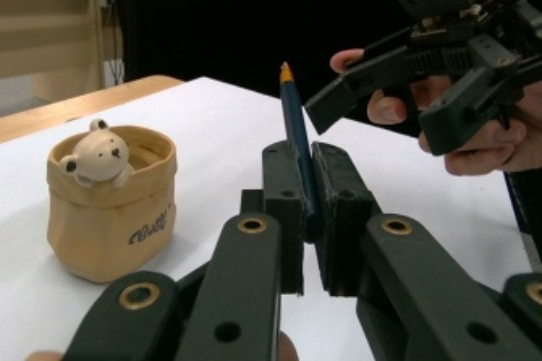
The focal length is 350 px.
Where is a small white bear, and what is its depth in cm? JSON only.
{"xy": [96, 162], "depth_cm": 17.9}
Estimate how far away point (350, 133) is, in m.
0.503
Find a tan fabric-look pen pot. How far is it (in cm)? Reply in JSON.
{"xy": [110, 224], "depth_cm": 20.5}
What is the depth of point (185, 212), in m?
0.302
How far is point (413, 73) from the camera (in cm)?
22.8
